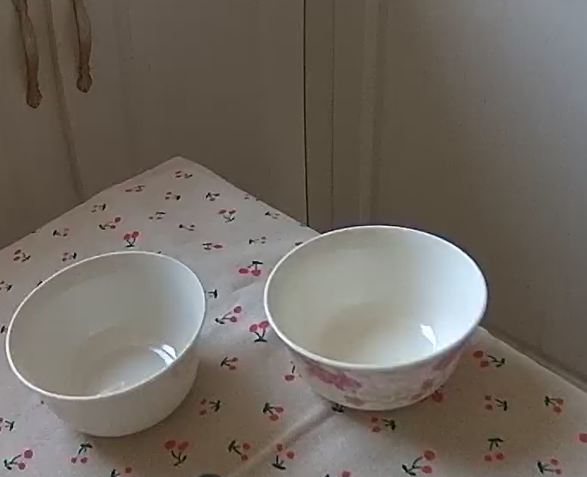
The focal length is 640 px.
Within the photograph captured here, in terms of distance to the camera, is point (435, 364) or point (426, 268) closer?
point (435, 364)

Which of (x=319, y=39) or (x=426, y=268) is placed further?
(x=319, y=39)

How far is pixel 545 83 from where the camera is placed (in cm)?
66.1

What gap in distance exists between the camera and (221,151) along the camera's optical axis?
0.908m

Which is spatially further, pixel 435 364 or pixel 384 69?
pixel 384 69

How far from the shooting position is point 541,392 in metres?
0.317

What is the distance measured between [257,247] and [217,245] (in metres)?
0.030

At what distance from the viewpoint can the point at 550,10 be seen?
61.8cm

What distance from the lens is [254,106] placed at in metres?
0.916

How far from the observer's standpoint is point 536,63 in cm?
65.9

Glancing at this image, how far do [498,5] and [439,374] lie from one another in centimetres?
51.9

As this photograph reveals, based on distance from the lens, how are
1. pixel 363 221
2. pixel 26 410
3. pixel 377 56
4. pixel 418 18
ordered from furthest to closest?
1. pixel 363 221
2. pixel 377 56
3. pixel 418 18
4. pixel 26 410

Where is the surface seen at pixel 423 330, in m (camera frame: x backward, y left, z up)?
(-0.354, -0.073, -0.052)

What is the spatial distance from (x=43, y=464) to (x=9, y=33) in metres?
0.501

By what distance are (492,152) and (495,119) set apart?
0.146 ft

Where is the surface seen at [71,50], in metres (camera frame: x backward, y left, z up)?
(-0.685, 0.259, 0.218)

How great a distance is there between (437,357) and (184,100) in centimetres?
63.4

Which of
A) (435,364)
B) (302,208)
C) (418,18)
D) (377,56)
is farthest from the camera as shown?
(302,208)

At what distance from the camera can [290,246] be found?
1.453ft

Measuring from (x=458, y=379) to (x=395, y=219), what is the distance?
626 mm

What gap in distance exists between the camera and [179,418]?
325 mm

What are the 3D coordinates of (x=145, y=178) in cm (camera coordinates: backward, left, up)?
(-53.3, 12.6, 5.2)

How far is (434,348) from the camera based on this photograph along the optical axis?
13.54 inches
